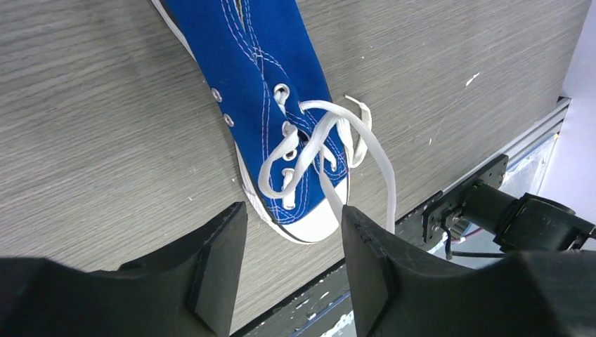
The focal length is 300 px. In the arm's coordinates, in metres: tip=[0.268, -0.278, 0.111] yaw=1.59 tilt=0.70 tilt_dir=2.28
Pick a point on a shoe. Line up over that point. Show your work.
Shoe: at (284, 119)
Going straight down, the gripper lands at: (239, 162)
Gap right in the image ≈ 0.020 m
Gap up in the image ≈ 0.032 m
Image right, in the arm's axes = (cos(yaw), sin(yaw)) = (cos(1.59), sin(1.59)) = (-0.019, 1.000)
Image up, in the arm's axes = (-sin(yaw), cos(yaw)) = (-1.000, -0.019)
Move = gap right · image right + gap up · image up = 0.020 · (-0.019, 1.000) + 0.032 · (-1.000, -0.019) = (-0.032, 0.019) m
New position = tip + move = (0.268, -0.278) + (-0.032, 0.019) = (0.236, -0.259) m
Distance to move = √((-0.032)² + 0.019²) = 0.037 m
Lined up before the move (within 0.02 m)? 0.037 ≥ 0.02, so no
